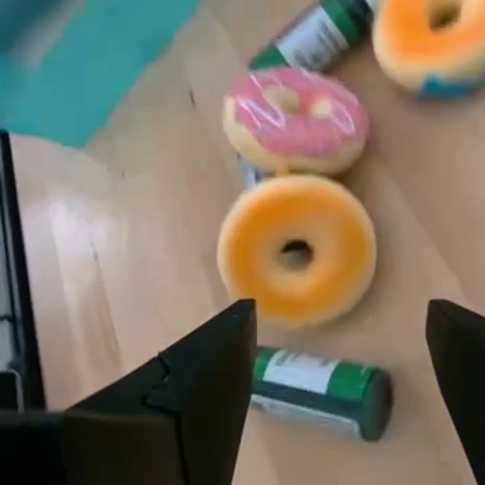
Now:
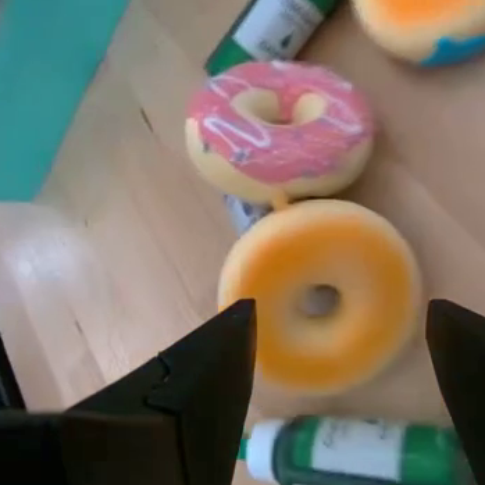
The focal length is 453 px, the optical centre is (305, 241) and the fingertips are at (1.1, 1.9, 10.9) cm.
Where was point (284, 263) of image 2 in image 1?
[274, 215]
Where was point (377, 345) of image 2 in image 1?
[334, 294]
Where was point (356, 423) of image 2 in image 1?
[307, 354]
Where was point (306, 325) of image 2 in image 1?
[283, 270]
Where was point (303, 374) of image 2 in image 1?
[274, 307]
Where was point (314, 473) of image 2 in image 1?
[265, 384]
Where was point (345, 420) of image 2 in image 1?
[299, 351]
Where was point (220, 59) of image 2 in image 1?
[261, 59]
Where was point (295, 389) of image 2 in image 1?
[266, 317]
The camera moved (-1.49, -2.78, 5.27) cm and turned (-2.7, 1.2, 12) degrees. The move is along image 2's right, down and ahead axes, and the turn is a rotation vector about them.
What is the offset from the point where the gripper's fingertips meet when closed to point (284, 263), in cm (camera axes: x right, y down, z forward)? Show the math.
Match in image 1: (274, 215)
Lens distortion: small
With the camera's turn undone = (274, 215) rotated by (2.7, -1.2, -12) degrees = (257, 202)
Shift in y = 202 - 263 = -61 px
Pixels from centre = 202 - 241 = -39 px
Depth = (focal length * move down - pixels from centre * move ahead) / shift = (453 * (-2.78) - (-39) * 5.27) / (-61) = (-1259.34 - (-205.53)) / (-61) = -1053.81 / (-61) = 17.3 cm
Right of the camera = (x - centre x) * depth / focal length = (284 - 305) * 17.3 / 453 = -0.8 cm
Down from the camera = (y - centre y) * depth / focal length = (263 - 241) * 17.3 / 453 = 0.8 cm
From the fingertips = (right, down, depth) - fingertips = (-0.8, 0.8, 17.3) - (1.1, 1.9, 10.9) = (-1.9, -1.1, 6.4) cm
If I closed now, would that point be between the fingertips? no
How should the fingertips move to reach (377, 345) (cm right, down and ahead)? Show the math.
Match in image 1: (334, 294)
Lens distortion: small
With the camera's turn undone = (334, 294) rotated by (2.7, -1.2, -12) degrees = (333, 266)
Shift in y = 266 - 345 = -79 px
Pixels from centre = 266 - 241 = 25 px
Depth = (focal length * move down - pixels from centre * move ahead) / shift = (453 * (-2.78) - 25 * 5.27) / (-79) = (-1259.34 - 131.75) / (-79) = -1391.09 / (-79) = 17.6 cm
Right of the camera = (x - centre x) * depth / focal length = (377 - 305) * 17.6 / 453 = 2.8 cm
Down from the camera = (y - centre y) * depth / focal length = (345 - 241) * 17.6 / 453 = 4.0 cm
From the fingertips = (right, down, depth) - fingertips = (2.8, 4.0, 17.6) - (1.1, 1.9, 10.9) = (1.7, 2.1, 6.7) cm
If I closed now, would that point be between the fingertips? no
